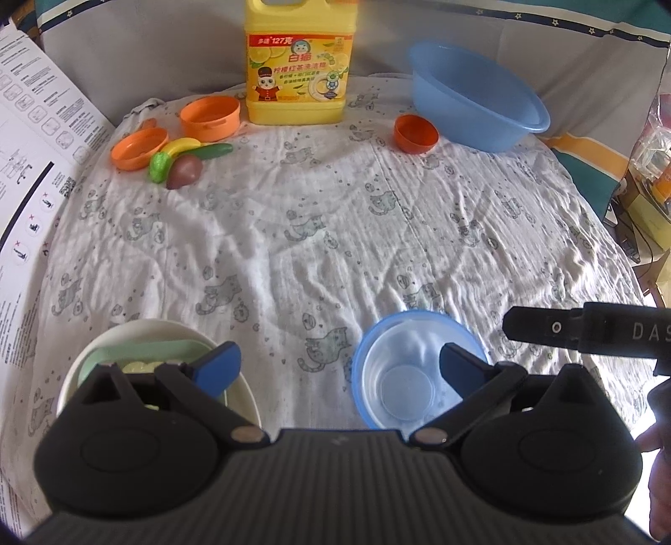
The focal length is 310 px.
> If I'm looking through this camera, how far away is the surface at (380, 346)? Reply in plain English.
The distance from the camera to the surface at (380, 346) is 21.8 centimeters.
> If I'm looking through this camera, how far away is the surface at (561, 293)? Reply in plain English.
The distance from the camera to the surface at (561, 293) is 30.2 centimeters.
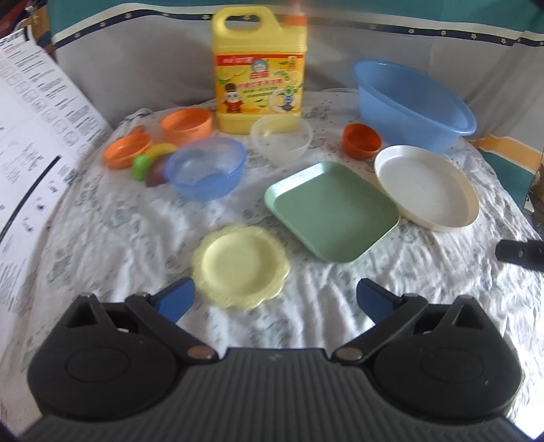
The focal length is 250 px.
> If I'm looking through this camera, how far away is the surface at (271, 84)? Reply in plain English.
The distance from the camera to the surface at (271, 84) is 36.5 centimeters.
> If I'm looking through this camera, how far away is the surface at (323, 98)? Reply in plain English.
The distance from the camera to the surface at (323, 98) is 49.0 centimeters.
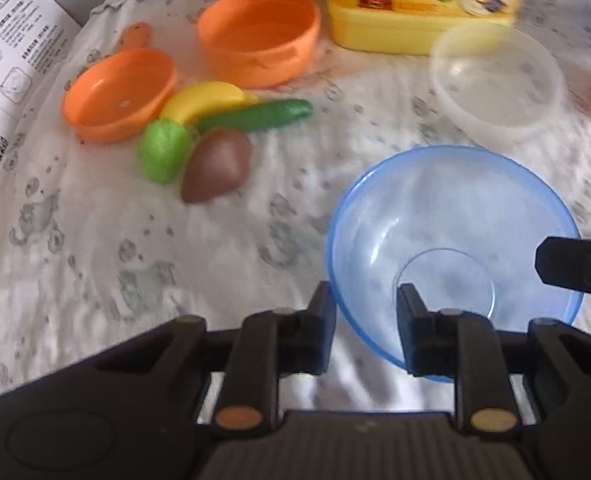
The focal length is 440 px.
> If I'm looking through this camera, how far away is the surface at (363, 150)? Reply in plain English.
The distance from the camera to the surface at (363, 150) is 26.5 centimeters.
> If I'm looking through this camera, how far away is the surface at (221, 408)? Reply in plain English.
The distance from the camera to the surface at (221, 408) is 7.0 centimeters.
